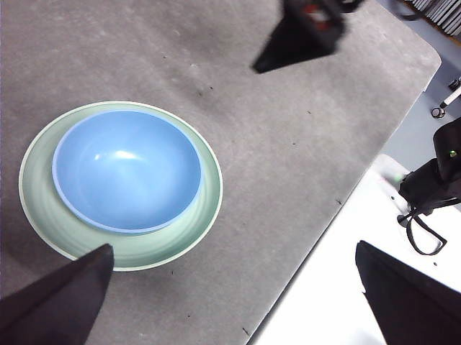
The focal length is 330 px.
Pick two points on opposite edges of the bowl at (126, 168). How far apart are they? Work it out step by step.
Physical size ≈ 14.2 cm
Opposite edges: (52, 172), (201, 172)
Size in the image = 201 − 52 = 149 px
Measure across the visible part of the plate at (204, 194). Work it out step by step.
Physical size ≈ 20.2 cm
Opposite edges: (23, 158), (218, 211)
Size in the image = √((218 − 23)² + (211 − 158)²) = 202 px
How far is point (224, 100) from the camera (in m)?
0.485
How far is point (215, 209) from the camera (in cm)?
36.3
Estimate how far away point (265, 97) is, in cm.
52.1
